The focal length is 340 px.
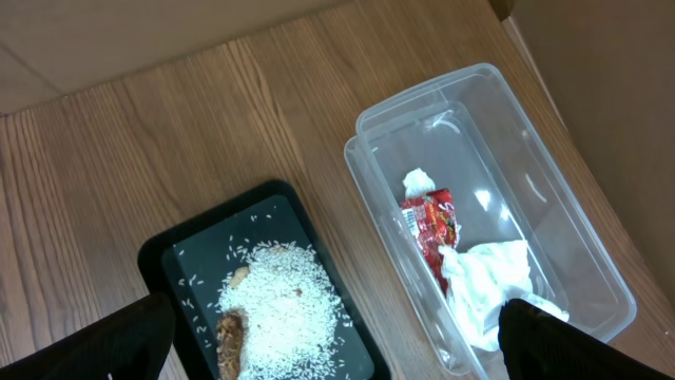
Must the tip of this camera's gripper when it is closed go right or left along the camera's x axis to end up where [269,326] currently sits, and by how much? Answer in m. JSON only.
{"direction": "left", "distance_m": 0.081}

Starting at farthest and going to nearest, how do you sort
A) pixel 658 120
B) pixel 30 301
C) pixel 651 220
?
1. pixel 651 220
2. pixel 658 120
3. pixel 30 301

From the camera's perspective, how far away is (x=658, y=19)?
37.4 centimetres

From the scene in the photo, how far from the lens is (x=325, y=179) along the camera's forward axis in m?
0.446

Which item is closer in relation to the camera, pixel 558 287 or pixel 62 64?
pixel 62 64

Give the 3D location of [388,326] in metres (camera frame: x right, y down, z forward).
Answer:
(0.060, 0.165, 0.417)

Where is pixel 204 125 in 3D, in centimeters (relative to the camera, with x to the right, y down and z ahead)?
(-17.5, -8.6, 44.1)

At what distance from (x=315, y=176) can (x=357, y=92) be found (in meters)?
0.136

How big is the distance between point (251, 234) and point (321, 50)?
0.275 meters

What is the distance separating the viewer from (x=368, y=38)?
50.2cm

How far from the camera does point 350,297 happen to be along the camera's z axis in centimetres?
41.9

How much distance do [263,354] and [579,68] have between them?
1.856 ft

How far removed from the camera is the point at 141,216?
1.336 feet

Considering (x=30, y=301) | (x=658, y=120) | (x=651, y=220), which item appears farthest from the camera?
(x=651, y=220)

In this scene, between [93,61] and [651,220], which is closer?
[93,61]

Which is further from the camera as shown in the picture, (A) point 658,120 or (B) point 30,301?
(A) point 658,120

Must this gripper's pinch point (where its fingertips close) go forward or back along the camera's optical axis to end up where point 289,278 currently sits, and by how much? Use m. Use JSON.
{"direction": "forward", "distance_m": 0.316}

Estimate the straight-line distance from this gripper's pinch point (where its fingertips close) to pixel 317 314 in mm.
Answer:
333

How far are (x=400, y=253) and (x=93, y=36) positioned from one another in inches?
16.84

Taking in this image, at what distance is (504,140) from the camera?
435 millimetres

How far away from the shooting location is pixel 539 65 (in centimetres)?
54.7

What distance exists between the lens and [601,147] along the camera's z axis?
0.484 meters

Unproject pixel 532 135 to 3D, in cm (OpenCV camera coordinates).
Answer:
(21.9, -6.4, 38.8)

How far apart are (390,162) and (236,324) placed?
0.901ft

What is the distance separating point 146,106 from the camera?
0.437 metres

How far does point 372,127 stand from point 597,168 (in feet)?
1.166

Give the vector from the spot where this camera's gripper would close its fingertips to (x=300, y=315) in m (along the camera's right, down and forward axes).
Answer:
(-0.046, 0.112, 0.309)
